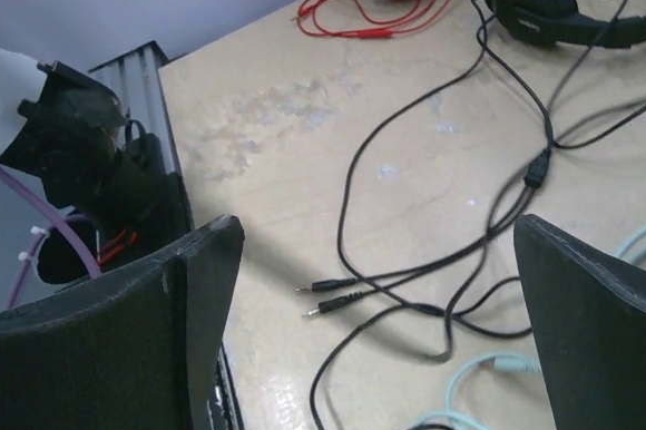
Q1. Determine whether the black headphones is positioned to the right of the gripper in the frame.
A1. yes

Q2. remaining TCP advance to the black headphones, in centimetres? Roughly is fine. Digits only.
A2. 32

